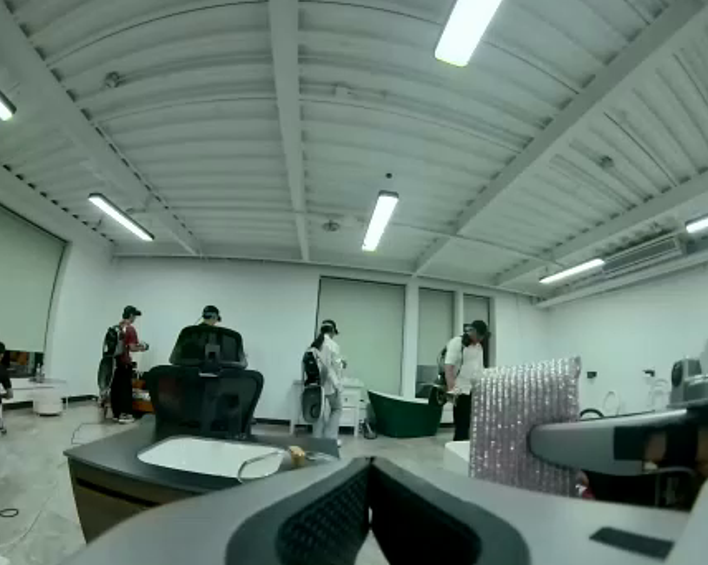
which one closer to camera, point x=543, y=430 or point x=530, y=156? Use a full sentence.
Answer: Of point x=543, y=430 and point x=530, y=156, the one in front from the camera's view is point x=543, y=430.
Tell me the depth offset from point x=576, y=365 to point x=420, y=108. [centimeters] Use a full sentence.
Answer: The offset in depth of point x=420, y=108 relative to point x=576, y=365 is 155 cm.
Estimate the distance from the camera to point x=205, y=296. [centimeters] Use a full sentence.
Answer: Seen from the camera, point x=205, y=296 lies at a depth of 380 cm.
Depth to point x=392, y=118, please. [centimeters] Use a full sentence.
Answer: The distance between the lens and point x=392, y=118 is 180 cm.
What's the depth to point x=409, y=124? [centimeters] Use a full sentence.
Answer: Point x=409, y=124 lies at roughly 184 cm from the camera.
